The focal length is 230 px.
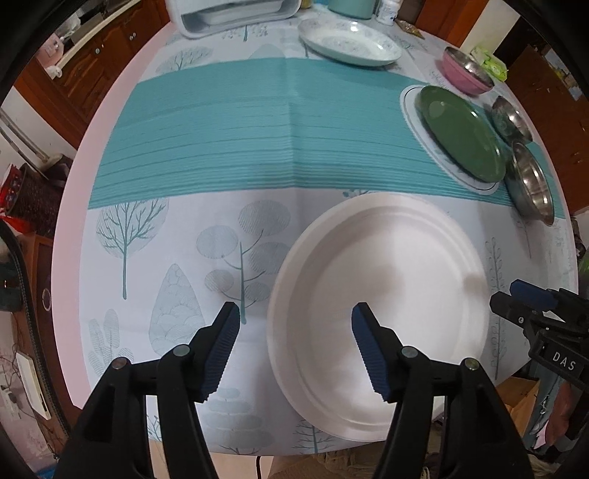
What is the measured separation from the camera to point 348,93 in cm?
23.4

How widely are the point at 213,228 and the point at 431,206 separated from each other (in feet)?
0.671

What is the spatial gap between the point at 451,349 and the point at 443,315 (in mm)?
43

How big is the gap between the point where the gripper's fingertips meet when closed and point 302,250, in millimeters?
53

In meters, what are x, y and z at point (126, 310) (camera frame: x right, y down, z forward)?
(-0.158, 0.057, 0.168)

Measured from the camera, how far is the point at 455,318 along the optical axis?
185mm

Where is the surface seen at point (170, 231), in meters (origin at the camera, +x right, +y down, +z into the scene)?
(-0.112, -0.017, 0.186)

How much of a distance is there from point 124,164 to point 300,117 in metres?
0.211

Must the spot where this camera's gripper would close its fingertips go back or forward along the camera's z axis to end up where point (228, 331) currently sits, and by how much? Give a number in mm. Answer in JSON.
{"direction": "back", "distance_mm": 30}

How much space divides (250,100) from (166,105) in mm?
115

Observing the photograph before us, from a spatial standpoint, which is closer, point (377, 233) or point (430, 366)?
point (430, 366)

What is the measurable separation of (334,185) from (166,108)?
235 millimetres

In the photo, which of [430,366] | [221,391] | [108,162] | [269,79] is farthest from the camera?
[269,79]

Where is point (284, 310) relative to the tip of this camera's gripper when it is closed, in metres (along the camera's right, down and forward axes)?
(-0.006, 0.009, 0.029)

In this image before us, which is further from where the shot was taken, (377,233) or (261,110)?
(261,110)

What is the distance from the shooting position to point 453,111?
0.798ft

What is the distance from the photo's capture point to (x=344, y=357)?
17.2 centimetres

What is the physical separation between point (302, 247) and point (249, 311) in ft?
0.220

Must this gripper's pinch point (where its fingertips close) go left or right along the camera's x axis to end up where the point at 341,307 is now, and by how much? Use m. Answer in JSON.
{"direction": "right", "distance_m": 0.041}

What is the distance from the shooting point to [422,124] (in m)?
0.234

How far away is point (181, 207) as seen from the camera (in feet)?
0.626

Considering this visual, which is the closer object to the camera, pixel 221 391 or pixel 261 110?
pixel 221 391

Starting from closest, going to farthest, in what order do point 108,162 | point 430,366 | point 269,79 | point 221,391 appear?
point 430,366 → point 221,391 → point 108,162 → point 269,79

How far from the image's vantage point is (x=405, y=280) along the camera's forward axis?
0.189 m

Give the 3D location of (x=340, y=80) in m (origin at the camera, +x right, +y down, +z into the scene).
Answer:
(0.064, -0.229, 0.239)

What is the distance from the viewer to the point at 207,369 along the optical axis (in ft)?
0.232

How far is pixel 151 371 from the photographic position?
65 mm
